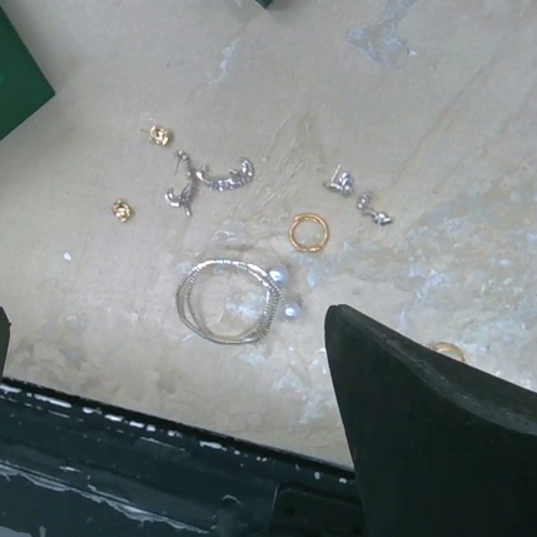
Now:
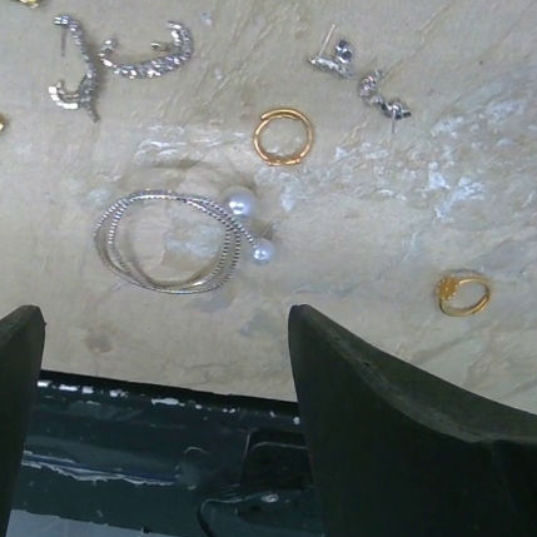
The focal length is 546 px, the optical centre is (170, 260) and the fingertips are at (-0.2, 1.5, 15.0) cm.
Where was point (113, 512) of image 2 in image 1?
out of view
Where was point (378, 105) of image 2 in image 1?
[370, 215]
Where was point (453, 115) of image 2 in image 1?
[421, 225]
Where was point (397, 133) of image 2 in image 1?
[384, 235]
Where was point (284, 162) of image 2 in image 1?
[309, 249]
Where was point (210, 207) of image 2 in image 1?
[256, 272]
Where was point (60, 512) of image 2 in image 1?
out of view
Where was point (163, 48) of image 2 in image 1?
[236, 172]
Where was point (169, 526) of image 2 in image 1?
out of view
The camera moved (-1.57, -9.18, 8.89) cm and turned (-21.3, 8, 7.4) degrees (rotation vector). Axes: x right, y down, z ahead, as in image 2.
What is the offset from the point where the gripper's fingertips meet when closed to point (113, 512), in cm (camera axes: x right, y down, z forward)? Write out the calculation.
Match in image 1: out of view, so can't triangulate
Estimated depth ≈ 33.2 cm
Right of the camera = (x - centre x) · depth / focal length = (113 - 170) · 33.2 / 546 = -3.5 cm
Down from the camera = (y - centre y) · depth / focal length = (512 - 260) · 33.2 / 546 = 15.3 cm
Offset = (right, down, depth) - fingertips = (-3.5, 15.3, 33.2) - (-0.2, 1.5, 15.0) = (-3.3, 13.8, 18.2) cm
If I closed now, would that point be between the fingertips? no
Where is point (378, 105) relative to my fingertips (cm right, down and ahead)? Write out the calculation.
Match in image 1: (370, 215)
Lens distortion: small
With the camera's turn undone = (370, 215) rotated by (21.3, -8, -7.4) degrees = (283, -23)
Shift in y = -23 - 105 = -128 px
Pixels from centre = -23 - 260 = -283 px
Depth = (focal length · move down - pixels from centre · move ahead) / shift = (546 · (-9.18) - (-283) · 8.89) / (-128) = (-5012.28 - (-2515.87)) / (-128) = -2496.41 / (-128) = 19.5 cm
Right of the camera = (x - centre x) · depth / focal length = (378 - 170) · 19.5 / 546 = 7.4 cm
Down from the camera = (y - centre y) · depth / focal length = (105 - 260) · 19.5 / 546 = -5.5 cm
Offset = (right, down, depth) - fingertips = (7.4, -5.5, 19.5) - (-0.2, 1.5, 15.0) = (7.6, -7.0, 4.5) cm
If I closed now, would that point be between the fingertips? no
